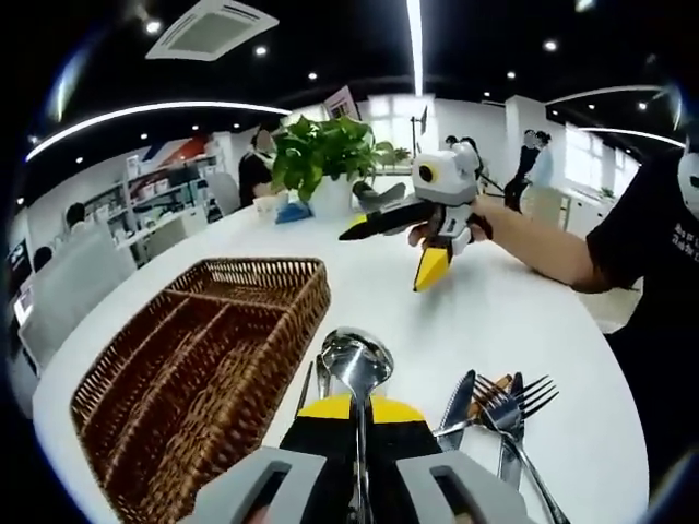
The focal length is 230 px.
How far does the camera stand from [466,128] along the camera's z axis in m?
3.48

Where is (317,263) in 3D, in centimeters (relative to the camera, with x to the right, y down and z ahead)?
(-5.4, -2.4, 27.6)

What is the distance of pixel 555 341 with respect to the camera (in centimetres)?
18.6

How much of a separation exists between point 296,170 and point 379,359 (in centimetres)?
55.4

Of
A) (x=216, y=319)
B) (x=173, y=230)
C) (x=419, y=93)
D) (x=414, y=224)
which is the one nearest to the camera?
(x=216, y=319)

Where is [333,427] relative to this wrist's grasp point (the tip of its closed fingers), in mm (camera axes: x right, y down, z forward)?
(-8, 2, -53)

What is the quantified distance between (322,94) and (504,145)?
3801mm

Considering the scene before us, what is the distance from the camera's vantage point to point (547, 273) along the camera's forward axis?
287mm

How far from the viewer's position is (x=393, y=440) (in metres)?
0.06

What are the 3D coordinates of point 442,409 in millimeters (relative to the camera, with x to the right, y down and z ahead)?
(64, 100, 154)

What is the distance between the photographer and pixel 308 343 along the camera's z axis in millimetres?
227

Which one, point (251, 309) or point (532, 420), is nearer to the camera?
point (532, 420)

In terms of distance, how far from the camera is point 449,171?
0.23m

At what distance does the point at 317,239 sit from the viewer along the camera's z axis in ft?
1.63

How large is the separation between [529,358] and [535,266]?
196 millimetres

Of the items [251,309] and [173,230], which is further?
[173,230]

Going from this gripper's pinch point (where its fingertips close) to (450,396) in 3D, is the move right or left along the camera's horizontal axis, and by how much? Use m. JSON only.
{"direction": "right", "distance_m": 0.075}

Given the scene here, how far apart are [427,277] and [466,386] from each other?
0.10 meters

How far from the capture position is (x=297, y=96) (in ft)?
11.12

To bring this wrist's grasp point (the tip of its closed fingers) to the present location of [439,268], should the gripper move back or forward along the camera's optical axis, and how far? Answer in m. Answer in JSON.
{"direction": "forward", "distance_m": 0.084}

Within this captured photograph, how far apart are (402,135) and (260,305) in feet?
16.07

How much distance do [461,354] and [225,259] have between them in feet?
1.13

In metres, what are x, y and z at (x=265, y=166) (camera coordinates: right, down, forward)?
(-0.617, -0.751, 1.254)

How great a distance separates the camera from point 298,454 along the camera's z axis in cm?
5.3

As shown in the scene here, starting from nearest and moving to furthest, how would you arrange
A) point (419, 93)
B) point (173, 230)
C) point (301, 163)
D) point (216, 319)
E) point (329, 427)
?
point (329, 427) < point (216, 319) < point (301, 163) < point (173, 230) < point (419, 93)

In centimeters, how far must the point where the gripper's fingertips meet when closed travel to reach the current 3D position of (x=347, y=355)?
1.1

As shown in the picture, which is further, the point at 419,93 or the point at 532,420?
the point at 419,93
